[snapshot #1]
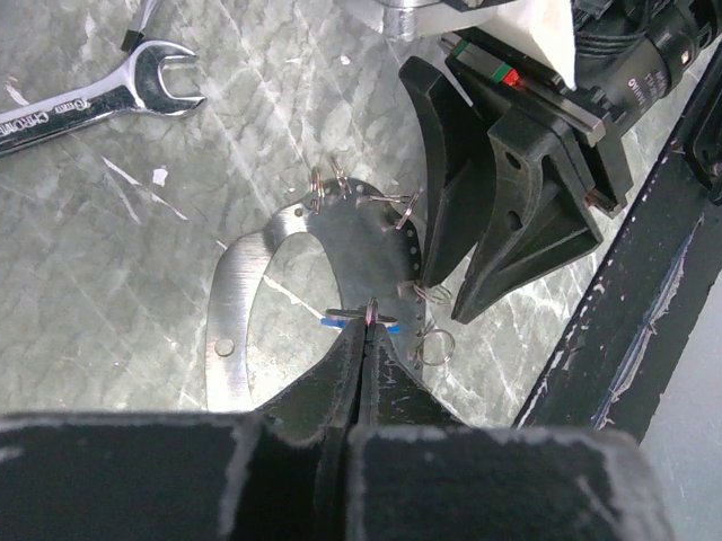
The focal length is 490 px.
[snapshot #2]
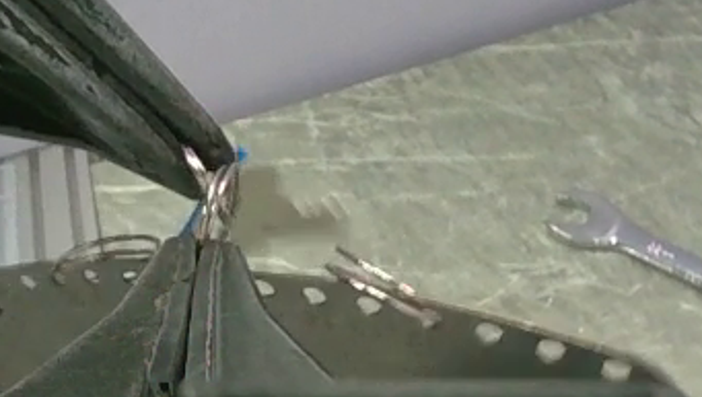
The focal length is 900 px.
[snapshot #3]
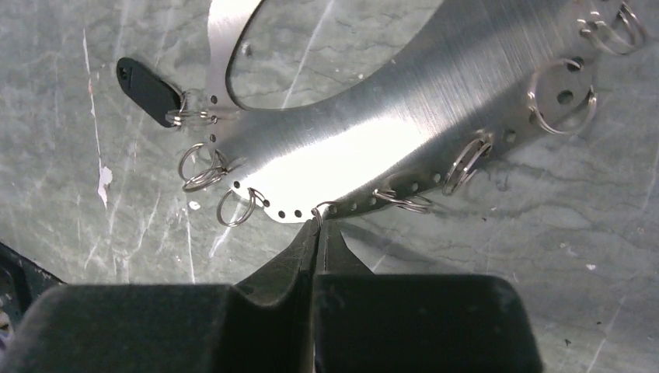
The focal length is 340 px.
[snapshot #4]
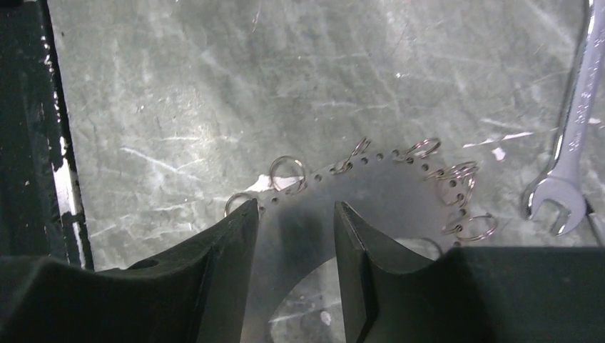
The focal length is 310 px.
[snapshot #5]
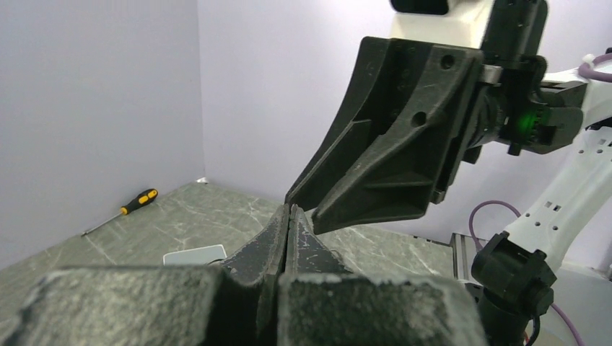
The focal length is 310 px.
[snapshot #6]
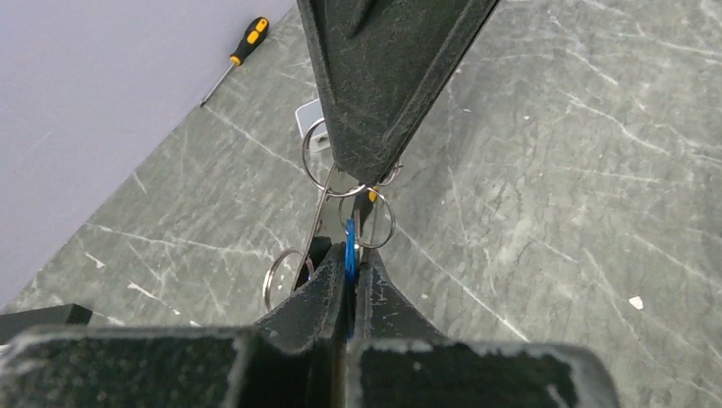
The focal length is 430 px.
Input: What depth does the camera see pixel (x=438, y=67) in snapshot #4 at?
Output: Approximately 18.6 cm.
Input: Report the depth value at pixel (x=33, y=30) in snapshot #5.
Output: The camera is 49.1 cm from pixel (x=33, y=30) in snapshot #5.
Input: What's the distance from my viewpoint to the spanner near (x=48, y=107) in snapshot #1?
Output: The spanner near (x=48, y=107) in snapshot #1 sits about 20.3 cm away.
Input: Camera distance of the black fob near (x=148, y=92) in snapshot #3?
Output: Maybe 17.8 cm.
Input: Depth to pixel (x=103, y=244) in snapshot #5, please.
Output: The depth is 59.5 cm.
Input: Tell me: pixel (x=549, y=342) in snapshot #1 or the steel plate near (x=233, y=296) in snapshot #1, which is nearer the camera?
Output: The steel plate near (x=233, y=296) in snapshot #1 is nearer.
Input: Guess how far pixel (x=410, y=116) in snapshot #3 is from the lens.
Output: The depth is 12.7 cm.
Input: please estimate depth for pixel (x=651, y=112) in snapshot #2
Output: About 67.5 cm.
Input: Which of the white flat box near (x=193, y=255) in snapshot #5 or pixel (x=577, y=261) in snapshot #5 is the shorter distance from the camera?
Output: Should be the white flat box near (x=193, y=255) in snapshot #5.
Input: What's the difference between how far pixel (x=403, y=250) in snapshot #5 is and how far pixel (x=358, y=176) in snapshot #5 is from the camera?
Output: Depth difference is 48.9 cm.
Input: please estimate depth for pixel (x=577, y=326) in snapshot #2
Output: It's 55.6 cm away.
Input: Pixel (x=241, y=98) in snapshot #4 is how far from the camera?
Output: About 18.8 cm from the camera.
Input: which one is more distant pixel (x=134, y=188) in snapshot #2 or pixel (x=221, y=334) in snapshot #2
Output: I think pixel (x=134, y=188) in snapshot #2.
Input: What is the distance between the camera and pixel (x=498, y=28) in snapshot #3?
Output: I'd say 10.8 cm.
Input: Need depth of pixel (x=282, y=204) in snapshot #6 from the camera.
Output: That's 48.5 cm.
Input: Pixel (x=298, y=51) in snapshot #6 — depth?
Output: Somewhere near 67.5 cm.
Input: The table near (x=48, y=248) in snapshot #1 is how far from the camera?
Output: Depth: 20.7 cm.
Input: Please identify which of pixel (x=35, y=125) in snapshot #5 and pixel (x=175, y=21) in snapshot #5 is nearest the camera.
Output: Pixel (x=35, y=125) in snapshot #5 is nearer.
